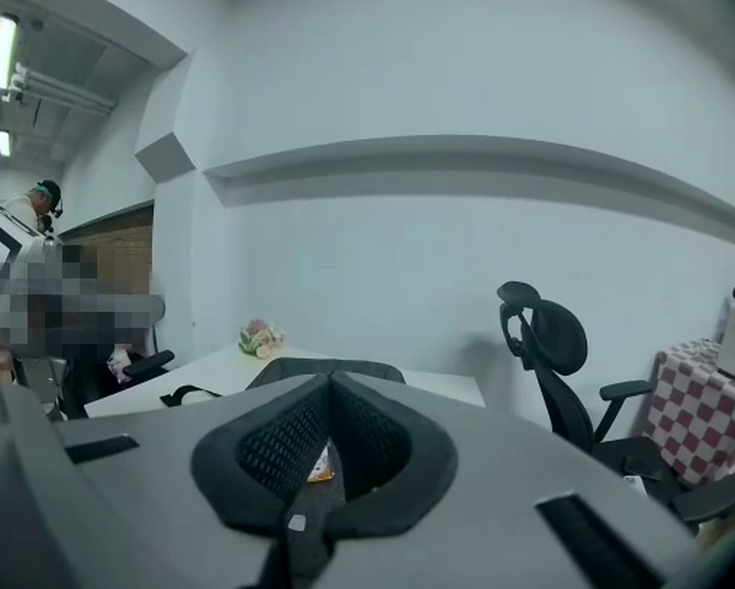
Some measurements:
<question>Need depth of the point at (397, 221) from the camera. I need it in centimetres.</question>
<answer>Around 78 centimetres</answer>
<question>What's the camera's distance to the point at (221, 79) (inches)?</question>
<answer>Around 25 inches</answer>
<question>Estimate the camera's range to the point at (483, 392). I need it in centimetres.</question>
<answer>Around 83 centimetres</answer>
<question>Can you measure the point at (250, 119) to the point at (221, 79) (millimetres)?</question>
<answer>Around 434 millimetres</answer>
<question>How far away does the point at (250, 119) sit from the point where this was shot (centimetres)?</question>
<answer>Around 66 centimetres</answer>
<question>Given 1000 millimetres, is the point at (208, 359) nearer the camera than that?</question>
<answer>Yes</answer>
